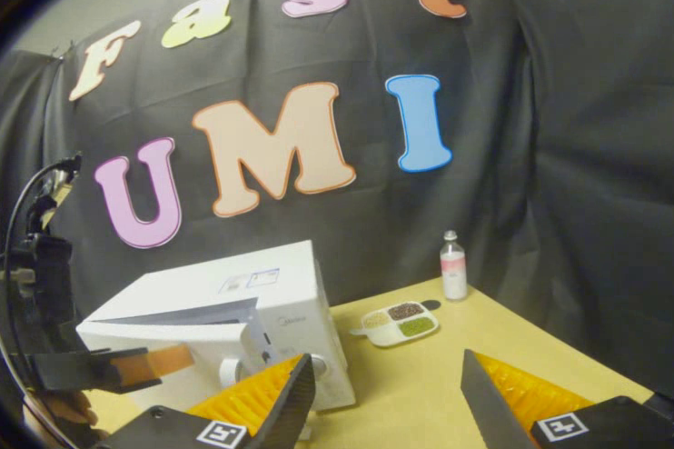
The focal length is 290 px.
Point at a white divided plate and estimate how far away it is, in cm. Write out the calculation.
Location: (400, 323)
Edge pixels: (361, 335), (433, 313)
Size in pixels = sqrt((433 - 361)^2 + (335 - 313)^2) = 75 px
Actual size: about 17.5 cm
Depth = focal length * actual size / size in pixels = 290 * 17.5 / 75 = 67.7 cm
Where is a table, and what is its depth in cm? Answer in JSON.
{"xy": [400, 421], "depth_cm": 36.7}
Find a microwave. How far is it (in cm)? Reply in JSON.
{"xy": [227, 294], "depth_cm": 36.4}
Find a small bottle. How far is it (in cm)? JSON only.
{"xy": [452, 266], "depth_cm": 67.6}
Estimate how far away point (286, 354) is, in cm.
34.2
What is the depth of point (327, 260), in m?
0.749
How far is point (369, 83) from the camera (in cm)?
64.0
